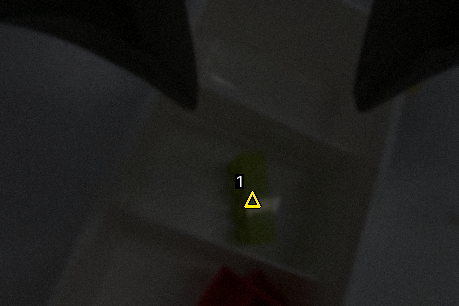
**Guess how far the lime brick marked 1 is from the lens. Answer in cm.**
Approx. 25.6 cm

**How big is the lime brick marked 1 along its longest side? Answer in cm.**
Approx. 6.4 cm

